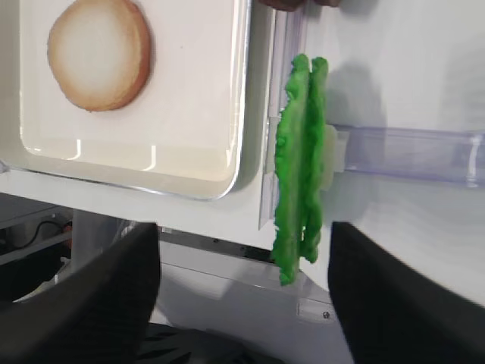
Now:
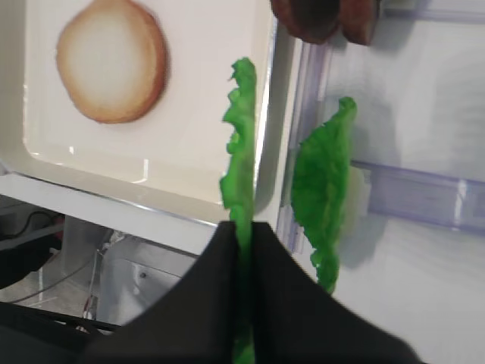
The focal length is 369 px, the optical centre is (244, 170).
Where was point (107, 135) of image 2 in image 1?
[100, 124]
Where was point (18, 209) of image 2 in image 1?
[26, 220]
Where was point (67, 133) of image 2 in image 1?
[62, 126]
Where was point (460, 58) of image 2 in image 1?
[428, 15]
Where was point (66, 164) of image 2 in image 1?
[63, 156]
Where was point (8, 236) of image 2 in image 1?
[18, 247]
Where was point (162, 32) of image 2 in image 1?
[144, 18]
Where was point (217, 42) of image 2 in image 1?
[197, 22]
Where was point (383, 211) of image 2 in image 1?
[366, 171]
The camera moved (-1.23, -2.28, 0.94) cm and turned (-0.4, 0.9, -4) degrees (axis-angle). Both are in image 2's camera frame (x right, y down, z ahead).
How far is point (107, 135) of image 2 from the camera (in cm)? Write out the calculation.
Same point in image 1: (100, 124)
Lens distortion: small
With the camera's turn undone = (100, 124) rotated by (0.4, -0.9, 4) degrees = (97, 111)
Parallax in y = 111 − 135 = -24 px
Pixels from centre = 111 − 170 = -59 px
Depth = (focal length × move down − pixels from centre × move ahead) / parallax = (369 × (-2.28) − (-59) × 0.94) / (-24) = (-841.32 − (-55.46)) / (-24) = -785.86 / (-24) = 32.7 cm
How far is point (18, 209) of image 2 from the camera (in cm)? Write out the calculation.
Same point in image 1: (26, 220)
Lens distortion: small
With the camera's turn undone = (26, 220) rotated by (0.4, -0.9, 4) degrees = (15, 202)
Parallax in y = 202 − 209 = -7 px, too small to triangulate
Depth ≈ 120.9 cm
